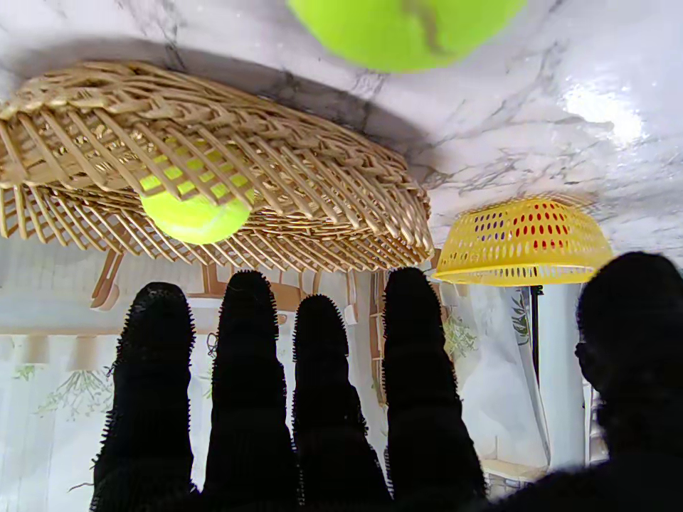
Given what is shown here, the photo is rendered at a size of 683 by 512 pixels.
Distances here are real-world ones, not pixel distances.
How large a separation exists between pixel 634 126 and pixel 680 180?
13.1 cm

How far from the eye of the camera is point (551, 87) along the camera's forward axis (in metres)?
0.205

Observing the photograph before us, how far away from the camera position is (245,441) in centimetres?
8.8

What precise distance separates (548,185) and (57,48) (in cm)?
36.0

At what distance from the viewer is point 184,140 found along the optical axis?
17.6 centimetres

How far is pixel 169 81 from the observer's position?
0.188 meters

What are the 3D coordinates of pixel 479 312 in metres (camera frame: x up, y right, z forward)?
(-0.169, 0.411, 1.169)

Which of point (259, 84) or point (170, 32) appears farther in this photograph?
point (259, 84)

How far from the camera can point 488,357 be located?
1.148 m

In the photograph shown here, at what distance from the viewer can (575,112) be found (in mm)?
229

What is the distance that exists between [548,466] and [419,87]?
54.78 inches

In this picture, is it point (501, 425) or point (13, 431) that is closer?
point (13, 431)

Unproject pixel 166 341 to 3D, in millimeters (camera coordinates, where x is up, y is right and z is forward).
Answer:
(-23, -47, 103)

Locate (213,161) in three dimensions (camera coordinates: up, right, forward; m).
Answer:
(0.044, -0.060, 0.181)

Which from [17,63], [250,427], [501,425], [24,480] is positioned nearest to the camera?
[250,427]

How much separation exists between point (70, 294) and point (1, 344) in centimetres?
10.2

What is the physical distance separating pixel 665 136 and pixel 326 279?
2.357 feet

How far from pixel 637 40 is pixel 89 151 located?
0.795 ft

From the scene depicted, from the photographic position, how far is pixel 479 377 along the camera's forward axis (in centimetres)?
111.3

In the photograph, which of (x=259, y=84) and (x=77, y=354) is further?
(x=77, y=354)

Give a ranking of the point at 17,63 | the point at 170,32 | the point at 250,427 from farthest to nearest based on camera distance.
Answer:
the point at 17,63, the point at 170,32, the point at 250,427

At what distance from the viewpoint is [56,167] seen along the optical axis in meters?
0.158

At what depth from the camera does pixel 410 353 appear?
117 millimetres
